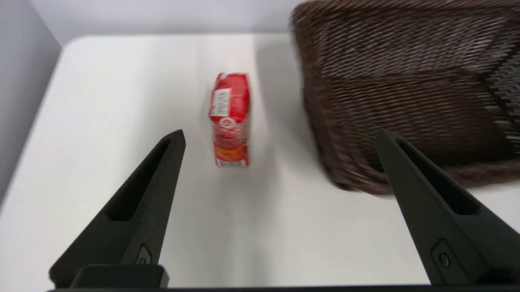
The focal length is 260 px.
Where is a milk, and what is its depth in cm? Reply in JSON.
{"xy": [229, 117], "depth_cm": 20.8}
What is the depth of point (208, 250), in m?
0.238
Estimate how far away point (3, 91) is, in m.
0.275
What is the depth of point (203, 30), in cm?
39.4
